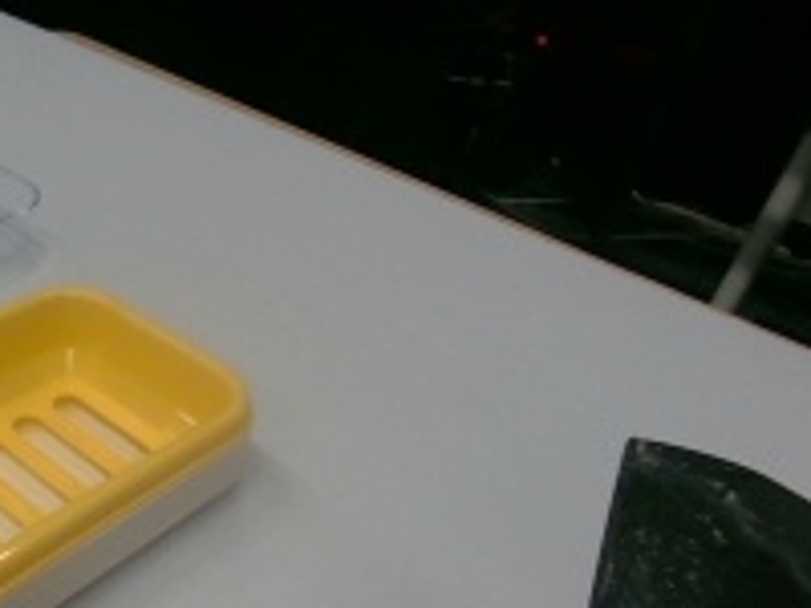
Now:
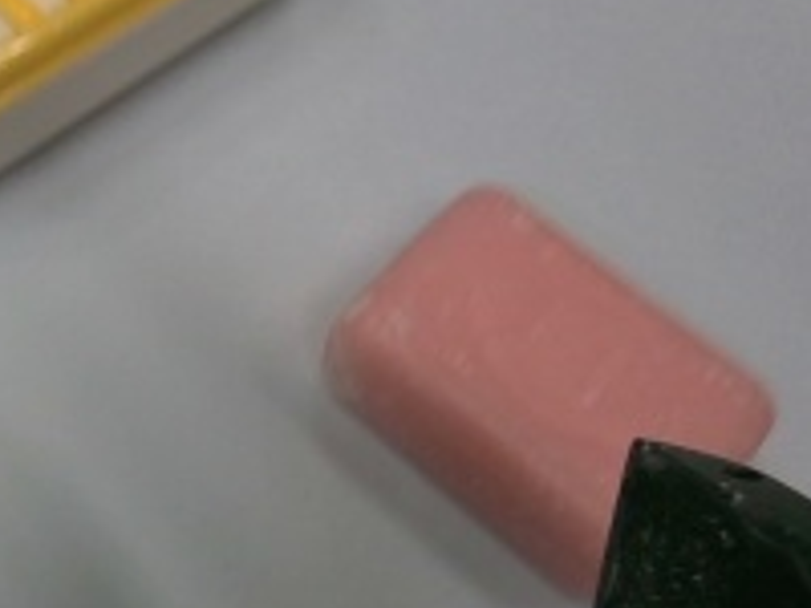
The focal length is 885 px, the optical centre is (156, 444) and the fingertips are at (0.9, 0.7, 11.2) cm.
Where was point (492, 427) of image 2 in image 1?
out of view
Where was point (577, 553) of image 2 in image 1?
out of view
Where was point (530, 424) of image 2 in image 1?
out of view
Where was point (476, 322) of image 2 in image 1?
out of view
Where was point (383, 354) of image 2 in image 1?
out of view
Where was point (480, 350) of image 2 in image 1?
out of view
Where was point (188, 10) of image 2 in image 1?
[162, 506]
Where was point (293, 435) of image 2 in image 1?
out of view
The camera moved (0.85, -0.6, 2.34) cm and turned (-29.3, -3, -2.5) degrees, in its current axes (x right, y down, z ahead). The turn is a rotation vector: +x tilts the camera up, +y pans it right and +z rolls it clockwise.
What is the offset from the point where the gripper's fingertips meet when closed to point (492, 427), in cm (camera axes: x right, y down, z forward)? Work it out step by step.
In image 1: out of view, so can't triangulate
Depth ≈ 16.5 cm
Right of the camera = (x - centre x) × depth / focal length = (492 - 156) × 16.5 / 885 = 6.3 cm
Down from the camera = (y - centre y) × depth / focal length = (427 - 444) × 16.5 / 885 = -0.3 cm
Offset = (right, down, depth) - fingertips = (6.3, -0.3, 16.5) - (0.9, 0.7, 11.2) = (5.4, -1.0, 5.3) cm
Between the fingers? no
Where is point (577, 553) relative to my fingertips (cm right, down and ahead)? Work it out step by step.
In image 1: out of view, so can't triangulate
Depth ≈ 16.6 cm
Right of the camera = (x - centre x) × depth / focal length = (577 - 156) × 16.6 / 885 = 7.9 cm
Down from the camera = (y - centre y) × depth / focal length = (553 - 444) × 16.6 / 885 = 2.0 cm
Offset = (right, down, depth) - fingertips = (7.9, 2.0, 16.6) - (0.9, 0.7, 11.2) = (7.0, 1.3, 5.4) cm
Between the fingers? no
